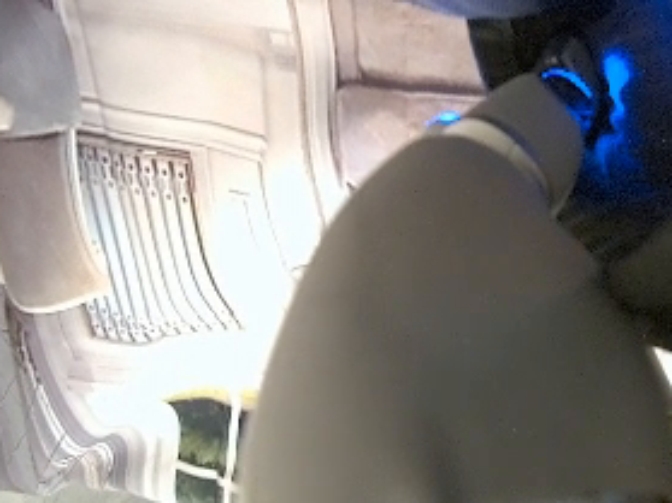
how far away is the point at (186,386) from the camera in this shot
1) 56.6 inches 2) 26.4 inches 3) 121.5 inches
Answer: 2
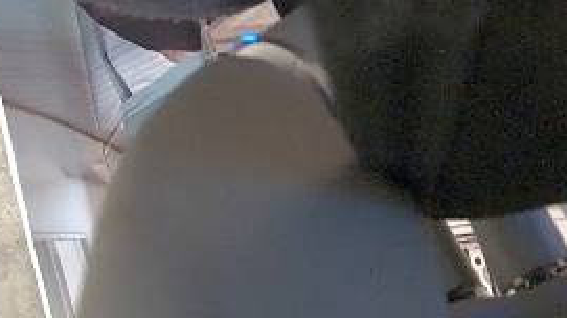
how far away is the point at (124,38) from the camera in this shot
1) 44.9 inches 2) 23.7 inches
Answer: 2
